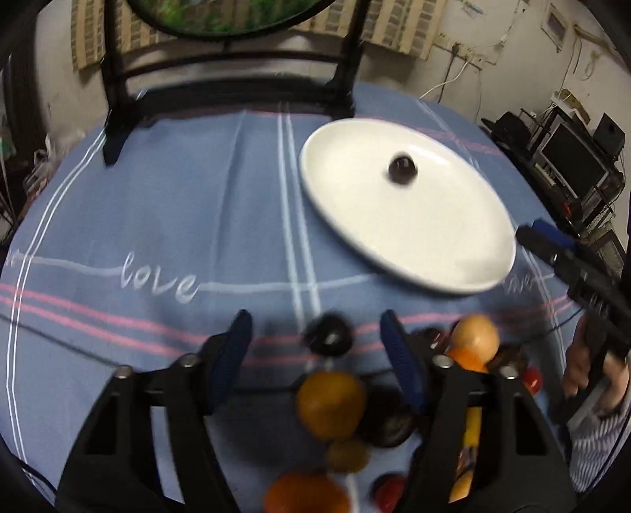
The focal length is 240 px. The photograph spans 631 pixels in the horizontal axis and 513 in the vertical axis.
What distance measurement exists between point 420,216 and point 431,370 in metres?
0.196

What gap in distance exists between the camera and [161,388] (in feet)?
0.200

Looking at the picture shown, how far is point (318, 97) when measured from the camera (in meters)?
0.305

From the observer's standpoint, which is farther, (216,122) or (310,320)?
(216,122)

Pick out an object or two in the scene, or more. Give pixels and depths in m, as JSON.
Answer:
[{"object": "plate", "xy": [434, 236], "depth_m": 0.225}]

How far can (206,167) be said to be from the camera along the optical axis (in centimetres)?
22.6

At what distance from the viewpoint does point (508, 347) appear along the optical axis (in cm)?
15.1

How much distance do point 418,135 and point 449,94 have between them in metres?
0.957

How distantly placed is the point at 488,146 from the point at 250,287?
551mm

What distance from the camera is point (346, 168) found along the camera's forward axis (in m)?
0.255

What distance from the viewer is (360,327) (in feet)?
0.540

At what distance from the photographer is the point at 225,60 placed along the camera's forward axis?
23.0 cm

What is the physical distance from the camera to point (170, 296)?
0.485 ft

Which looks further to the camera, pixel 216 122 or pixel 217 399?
pixel 216 122

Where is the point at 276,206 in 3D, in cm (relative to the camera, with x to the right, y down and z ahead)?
(-3.5, -3.9, 21.3)

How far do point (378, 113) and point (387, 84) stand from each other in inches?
27.99

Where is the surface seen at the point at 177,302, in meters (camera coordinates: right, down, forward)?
(-0.097, 0.036, 0.148)

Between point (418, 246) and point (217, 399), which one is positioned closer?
point (217, 399)
